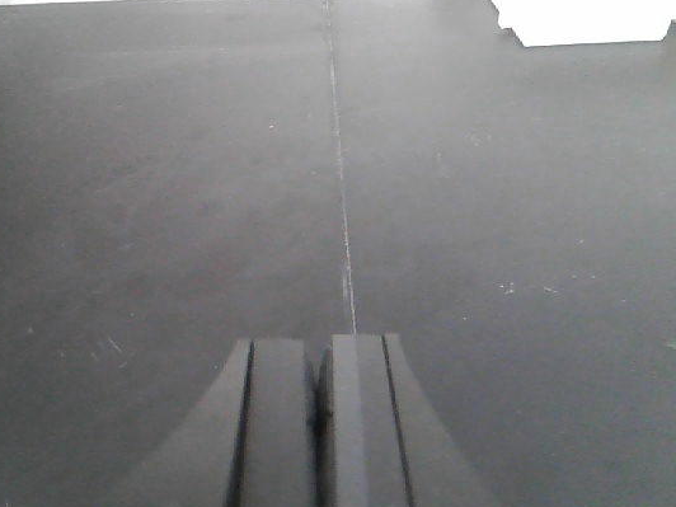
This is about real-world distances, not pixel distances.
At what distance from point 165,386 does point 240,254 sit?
0.316ft

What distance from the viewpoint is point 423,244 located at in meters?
0.36

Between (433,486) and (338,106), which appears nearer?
(433,486)

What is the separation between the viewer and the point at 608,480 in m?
0.25

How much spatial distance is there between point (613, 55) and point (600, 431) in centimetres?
40.9

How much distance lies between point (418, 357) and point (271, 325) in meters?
0.07

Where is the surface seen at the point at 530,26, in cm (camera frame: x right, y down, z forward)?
(17.4, -20.7, 56.7)

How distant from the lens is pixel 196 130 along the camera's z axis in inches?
18.68

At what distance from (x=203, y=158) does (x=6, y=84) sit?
24.4 centimetres

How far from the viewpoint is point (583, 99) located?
0.49 meters

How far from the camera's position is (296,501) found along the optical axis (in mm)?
78

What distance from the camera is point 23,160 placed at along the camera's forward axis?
1.456 ft

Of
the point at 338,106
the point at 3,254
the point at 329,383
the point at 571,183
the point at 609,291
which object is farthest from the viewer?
the point at 338,106

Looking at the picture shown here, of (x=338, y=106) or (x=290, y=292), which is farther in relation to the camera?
(x=338, y=106)

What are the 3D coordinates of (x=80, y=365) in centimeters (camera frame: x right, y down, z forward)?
(-12.1, 5.2, 29.4)

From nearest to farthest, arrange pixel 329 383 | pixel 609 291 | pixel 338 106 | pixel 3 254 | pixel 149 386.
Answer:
pixel 329 383 → pixel 149 386 → pixel 609 291 → pixel 3 254 → pixel 338 106

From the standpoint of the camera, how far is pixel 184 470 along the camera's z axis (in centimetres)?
7.8

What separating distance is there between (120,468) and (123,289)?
0.358 feet

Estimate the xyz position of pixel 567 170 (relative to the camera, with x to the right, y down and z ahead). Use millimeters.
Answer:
(150, -55, 416)

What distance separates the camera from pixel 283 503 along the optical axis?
78mm

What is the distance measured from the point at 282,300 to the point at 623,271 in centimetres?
18.0

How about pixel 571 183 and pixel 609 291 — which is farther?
pixel 571 183

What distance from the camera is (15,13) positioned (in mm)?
699
